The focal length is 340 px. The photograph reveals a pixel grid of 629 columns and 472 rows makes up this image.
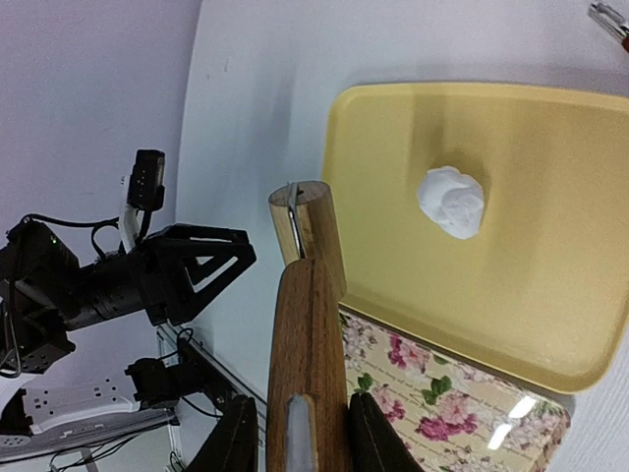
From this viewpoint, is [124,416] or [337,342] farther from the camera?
[124,416]

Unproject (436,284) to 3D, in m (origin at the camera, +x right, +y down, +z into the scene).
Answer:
(0.113, 0.042, 0.281)

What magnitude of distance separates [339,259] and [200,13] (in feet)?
2.237

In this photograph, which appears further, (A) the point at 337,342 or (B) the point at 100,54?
(B) the point at 100,54

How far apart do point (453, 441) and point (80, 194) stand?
685 mm

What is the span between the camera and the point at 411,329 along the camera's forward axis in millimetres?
295

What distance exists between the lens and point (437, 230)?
0.913 ft

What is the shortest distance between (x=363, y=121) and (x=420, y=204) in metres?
0.116

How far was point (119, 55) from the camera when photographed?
517 millimetres

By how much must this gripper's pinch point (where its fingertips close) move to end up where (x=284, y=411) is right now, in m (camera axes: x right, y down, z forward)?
(-0.008, -0.007, -0.017)

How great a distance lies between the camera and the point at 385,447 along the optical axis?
0.064m

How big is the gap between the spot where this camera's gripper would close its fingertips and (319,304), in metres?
0.034

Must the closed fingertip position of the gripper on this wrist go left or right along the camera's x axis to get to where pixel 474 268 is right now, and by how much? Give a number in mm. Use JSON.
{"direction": "right", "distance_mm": 135}

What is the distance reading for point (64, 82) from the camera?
0.456 metres

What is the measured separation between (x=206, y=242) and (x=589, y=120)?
1.034 feet

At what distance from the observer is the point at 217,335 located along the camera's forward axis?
1.864 feet

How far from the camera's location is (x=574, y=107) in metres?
0.184

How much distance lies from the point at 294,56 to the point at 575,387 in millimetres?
462

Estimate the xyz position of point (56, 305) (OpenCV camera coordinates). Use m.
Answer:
(-0.212, 0.058, 0.228)

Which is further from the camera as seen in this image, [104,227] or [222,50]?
[104,227]

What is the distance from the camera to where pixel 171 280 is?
0.252 meters

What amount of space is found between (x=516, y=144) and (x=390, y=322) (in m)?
0.196

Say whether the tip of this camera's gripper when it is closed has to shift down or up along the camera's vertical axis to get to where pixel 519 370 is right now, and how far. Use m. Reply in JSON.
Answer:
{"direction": "down", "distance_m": 0.057}

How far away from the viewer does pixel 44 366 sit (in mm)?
249

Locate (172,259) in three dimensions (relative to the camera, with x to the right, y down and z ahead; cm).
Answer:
(-10.6, 1.8, 25.2)

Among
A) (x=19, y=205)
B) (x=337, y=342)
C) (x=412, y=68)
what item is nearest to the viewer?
(x=337, y=342)

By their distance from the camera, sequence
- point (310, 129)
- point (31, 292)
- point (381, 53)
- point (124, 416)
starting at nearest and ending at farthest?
point (31, 292) → point (381, 53) → point (310, 129) → point (124, 416)
